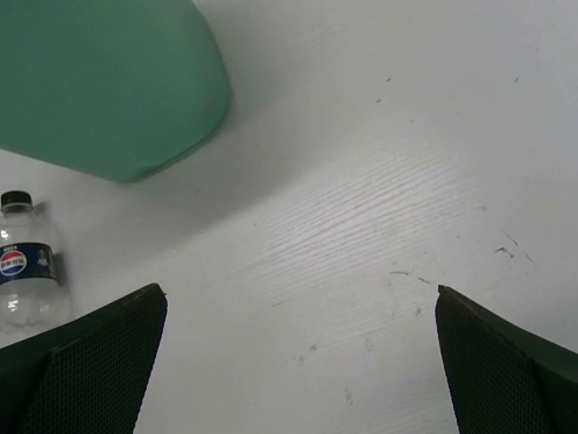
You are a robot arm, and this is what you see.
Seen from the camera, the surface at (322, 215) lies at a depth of 42.3 cm.
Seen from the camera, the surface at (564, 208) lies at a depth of 34.8 cm.
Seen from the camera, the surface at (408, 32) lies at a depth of 42.8 cm.
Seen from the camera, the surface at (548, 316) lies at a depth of 33.7 cm.
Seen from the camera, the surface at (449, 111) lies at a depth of 39.8 cm.
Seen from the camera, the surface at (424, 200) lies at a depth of 39.0 cm.
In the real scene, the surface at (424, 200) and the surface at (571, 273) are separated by 12.9 cm, point to point.
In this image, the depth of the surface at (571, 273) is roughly 33.6 cm.
